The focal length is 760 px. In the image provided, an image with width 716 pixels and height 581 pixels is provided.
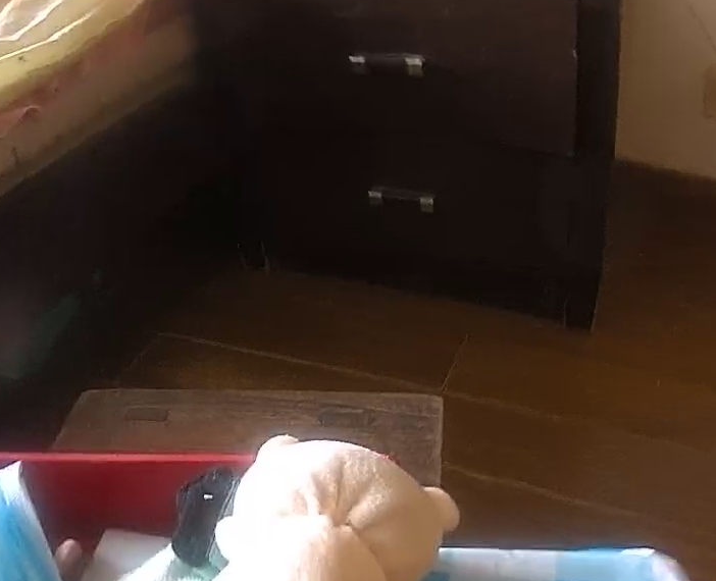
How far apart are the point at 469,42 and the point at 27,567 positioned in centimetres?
75.4

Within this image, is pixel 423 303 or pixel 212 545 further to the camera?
pixel 423 303

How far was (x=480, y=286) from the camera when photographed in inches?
41.04

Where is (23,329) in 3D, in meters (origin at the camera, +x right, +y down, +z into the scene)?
(-0.359, 0.034, 0.769)

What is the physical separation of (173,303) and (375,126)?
15.75 inches

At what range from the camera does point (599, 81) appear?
82.4cm

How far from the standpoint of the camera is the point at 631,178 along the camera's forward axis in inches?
48.89

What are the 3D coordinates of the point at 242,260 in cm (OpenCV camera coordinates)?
(-18.0, -4.9, 118.9)

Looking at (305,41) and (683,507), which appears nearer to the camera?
(683,507)

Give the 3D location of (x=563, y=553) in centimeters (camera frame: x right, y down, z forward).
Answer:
(11.2, 13.4, 37.6)

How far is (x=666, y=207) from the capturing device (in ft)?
4.042

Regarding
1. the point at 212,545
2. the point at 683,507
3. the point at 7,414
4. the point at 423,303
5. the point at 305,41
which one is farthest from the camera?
the point at 423,303

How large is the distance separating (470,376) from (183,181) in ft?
1.513

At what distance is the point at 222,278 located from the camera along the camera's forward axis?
116.9 centimetres

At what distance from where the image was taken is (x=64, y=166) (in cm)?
79.6

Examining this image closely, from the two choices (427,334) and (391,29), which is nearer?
(391,29)

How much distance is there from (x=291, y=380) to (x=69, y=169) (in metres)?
0.376

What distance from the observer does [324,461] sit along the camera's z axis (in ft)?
0.929

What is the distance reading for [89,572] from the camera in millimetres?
352

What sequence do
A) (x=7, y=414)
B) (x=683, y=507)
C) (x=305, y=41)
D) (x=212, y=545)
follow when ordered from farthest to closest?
(x=305, y=41) → (x=7, y=414) → (x=683, y=507) → (x=212, y=545)

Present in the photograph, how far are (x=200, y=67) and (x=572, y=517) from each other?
749 millimetres

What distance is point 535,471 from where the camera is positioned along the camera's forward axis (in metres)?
0.797

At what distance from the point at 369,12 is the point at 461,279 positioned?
0.380 metres
